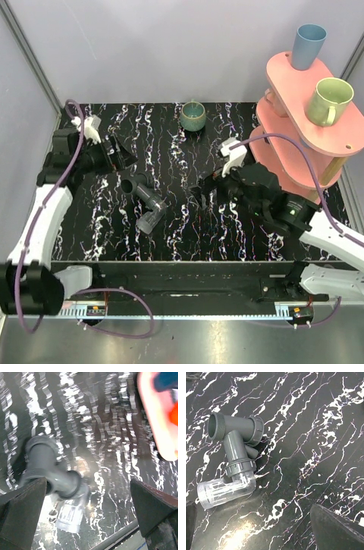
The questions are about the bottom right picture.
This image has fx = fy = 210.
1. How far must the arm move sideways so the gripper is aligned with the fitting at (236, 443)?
Roughly 3.3 cm to the left.
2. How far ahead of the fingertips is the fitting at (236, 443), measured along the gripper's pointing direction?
24.6 cm.
